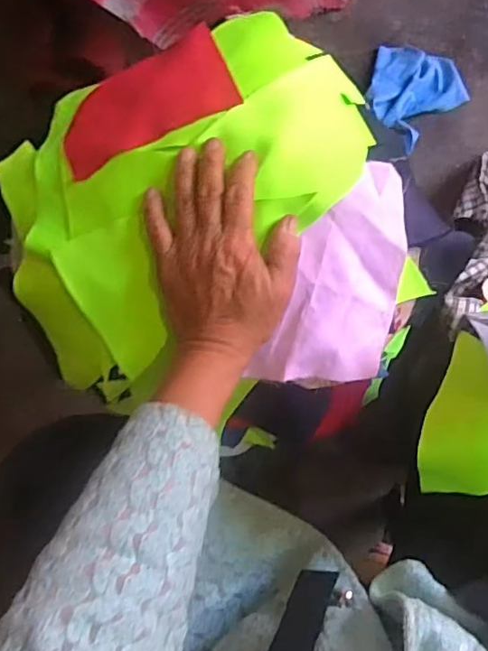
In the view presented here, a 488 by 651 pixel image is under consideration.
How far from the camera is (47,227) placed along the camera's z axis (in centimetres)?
46.3

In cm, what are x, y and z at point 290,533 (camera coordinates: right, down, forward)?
(4.3, 18.3, 50.5)

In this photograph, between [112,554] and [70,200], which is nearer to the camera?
[112,554]

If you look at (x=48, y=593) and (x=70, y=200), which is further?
(x=70, y=200)

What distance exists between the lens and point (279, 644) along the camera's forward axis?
1.273 feet

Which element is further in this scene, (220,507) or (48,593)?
(220,507)

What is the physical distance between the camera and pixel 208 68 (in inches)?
18.13

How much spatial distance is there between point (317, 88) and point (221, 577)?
1.320 ft

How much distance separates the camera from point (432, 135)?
2.922 feet

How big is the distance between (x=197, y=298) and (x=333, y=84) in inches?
8.16

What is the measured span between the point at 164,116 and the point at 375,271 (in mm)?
200

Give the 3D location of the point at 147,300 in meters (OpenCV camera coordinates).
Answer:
(-0.071, -0.019, 0.449)

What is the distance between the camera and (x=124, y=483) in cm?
34.4

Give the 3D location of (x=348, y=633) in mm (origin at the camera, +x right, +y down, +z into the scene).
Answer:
(72, 209, 383)

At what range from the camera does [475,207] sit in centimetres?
78.9

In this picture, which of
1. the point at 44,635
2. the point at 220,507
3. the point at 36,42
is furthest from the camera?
the point at 36,42

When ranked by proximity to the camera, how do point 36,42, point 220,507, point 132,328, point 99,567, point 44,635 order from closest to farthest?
1. point 44,635
2. point 99,567
3. point 132,328
4. point 220,507
5. point 36,42

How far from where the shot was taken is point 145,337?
0.453 meters

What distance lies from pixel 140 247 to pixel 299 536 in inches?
10.97

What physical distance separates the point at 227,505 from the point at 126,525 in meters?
0.209

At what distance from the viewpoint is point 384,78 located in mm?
902

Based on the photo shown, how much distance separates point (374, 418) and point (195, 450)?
445 millimetres

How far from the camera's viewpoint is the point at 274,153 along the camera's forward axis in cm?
42.7
